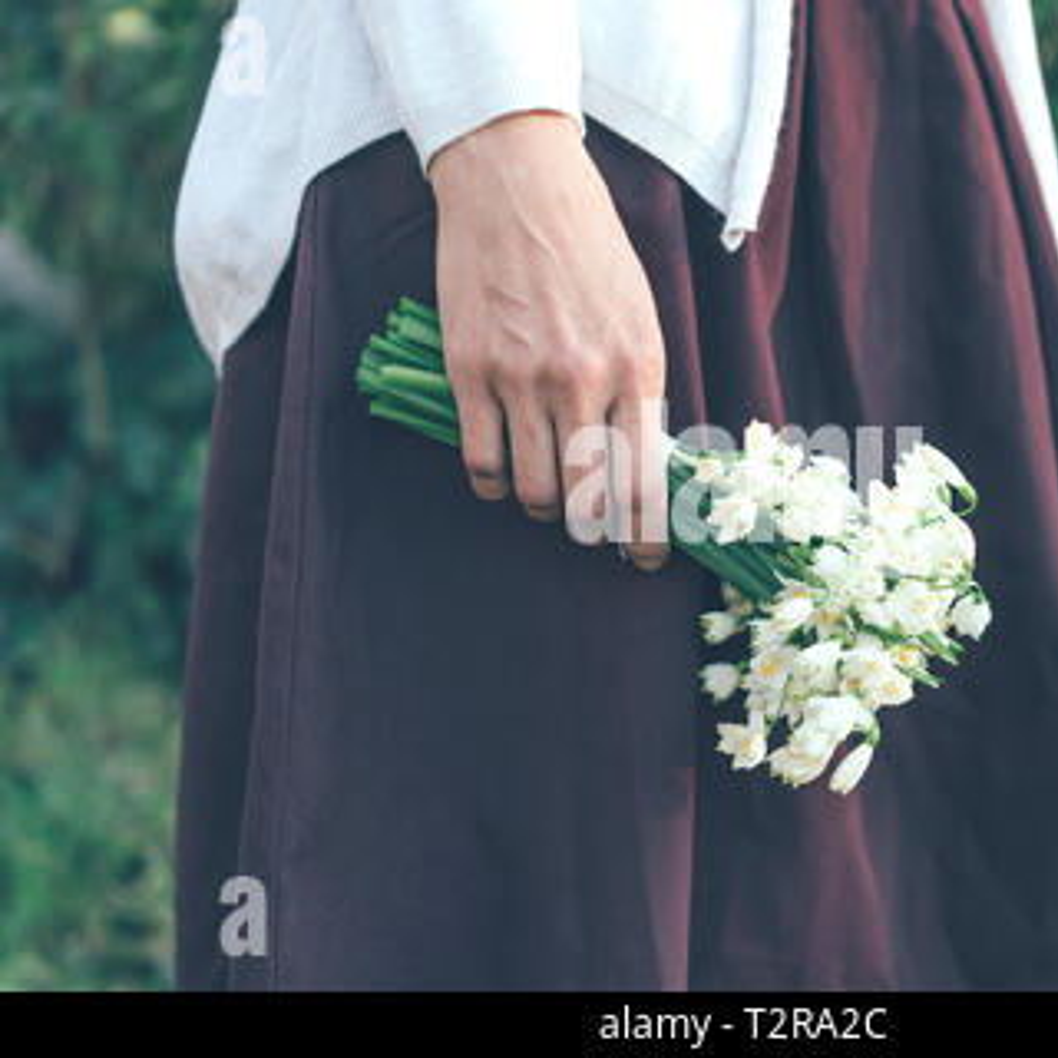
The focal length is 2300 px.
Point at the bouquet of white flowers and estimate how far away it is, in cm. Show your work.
Location: (781, 573)
Opposite edges: (378, 335), (953, 659)
Apparent span = sqrt((953 - 378)^2 + (659 - 335)^2) = 660 px
Real span: about 23.0 cm
Depth = focal length * real span / apparent span = 2300 * 23.0 / 660 = 80.2 cm
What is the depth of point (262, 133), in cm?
86.1
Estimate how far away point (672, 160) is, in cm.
83.1
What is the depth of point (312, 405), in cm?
83.2
